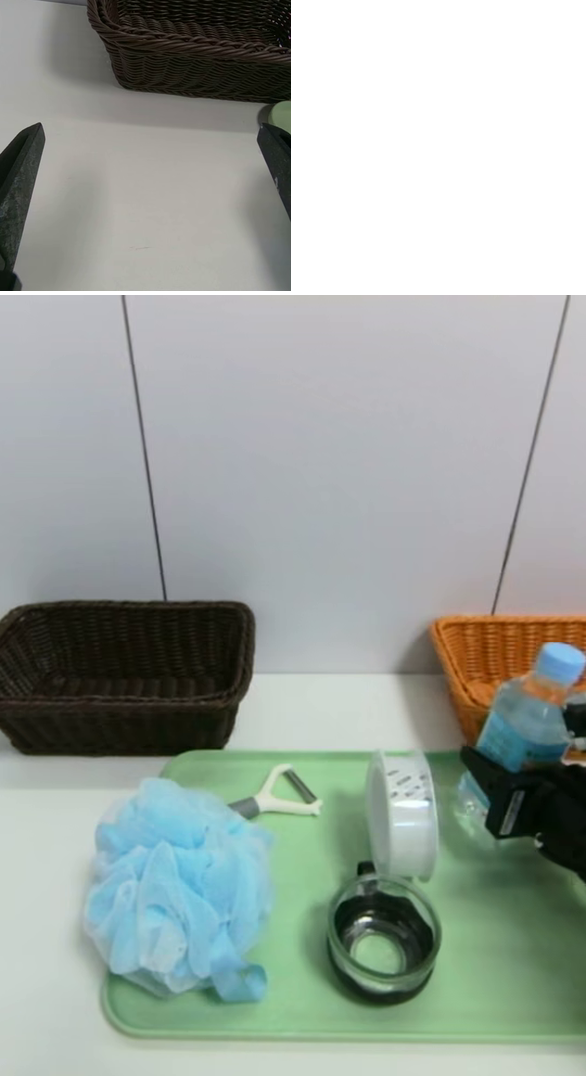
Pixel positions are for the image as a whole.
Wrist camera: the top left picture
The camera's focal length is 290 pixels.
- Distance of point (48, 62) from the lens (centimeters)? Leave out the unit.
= 33.8
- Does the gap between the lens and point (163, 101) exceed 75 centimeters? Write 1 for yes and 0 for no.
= 0
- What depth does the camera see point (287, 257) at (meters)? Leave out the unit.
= 0.262
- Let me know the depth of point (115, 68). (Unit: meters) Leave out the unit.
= 0.307
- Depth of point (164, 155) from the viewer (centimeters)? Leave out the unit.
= 29.6
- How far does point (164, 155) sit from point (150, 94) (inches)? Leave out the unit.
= 3.3
